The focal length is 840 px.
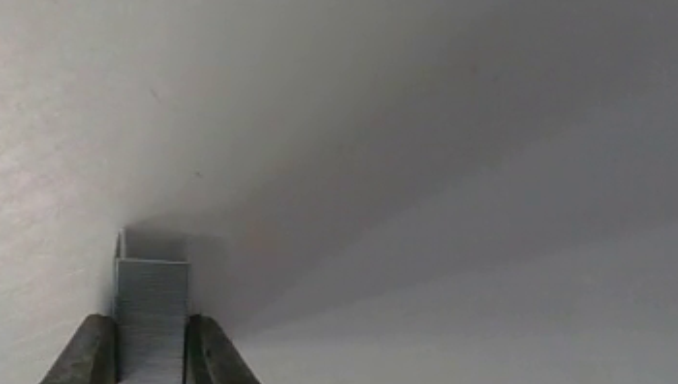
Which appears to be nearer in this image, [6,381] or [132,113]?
[132,113]

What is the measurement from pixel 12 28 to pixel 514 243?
0.087 meters

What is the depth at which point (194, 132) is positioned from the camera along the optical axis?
0.128 m

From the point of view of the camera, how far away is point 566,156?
13.8 centimetres

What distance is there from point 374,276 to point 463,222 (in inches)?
0.68

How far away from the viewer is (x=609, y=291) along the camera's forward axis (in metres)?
0.154

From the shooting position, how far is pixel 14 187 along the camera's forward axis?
129 millimetres

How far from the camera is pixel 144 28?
0.390ft

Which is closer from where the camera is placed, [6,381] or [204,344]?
[204,344]

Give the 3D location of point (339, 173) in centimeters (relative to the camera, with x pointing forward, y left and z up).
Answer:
(13.5, 0.0, 0.3)

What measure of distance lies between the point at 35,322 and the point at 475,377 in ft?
0.268

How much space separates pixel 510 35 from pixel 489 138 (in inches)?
0.64

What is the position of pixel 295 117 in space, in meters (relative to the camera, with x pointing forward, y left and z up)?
(0.129, 0.007, 0.011)

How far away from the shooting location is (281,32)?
0.400ft

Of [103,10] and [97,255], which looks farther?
[97,255]

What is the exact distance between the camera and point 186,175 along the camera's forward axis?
13.2cm

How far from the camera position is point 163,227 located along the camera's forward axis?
0.136 m

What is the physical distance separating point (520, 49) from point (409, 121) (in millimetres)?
18

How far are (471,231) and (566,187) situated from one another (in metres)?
0.016

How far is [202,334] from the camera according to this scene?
0.415 feet

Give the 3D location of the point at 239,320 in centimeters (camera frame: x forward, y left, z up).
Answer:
(14.8, 1.8, -2.3)
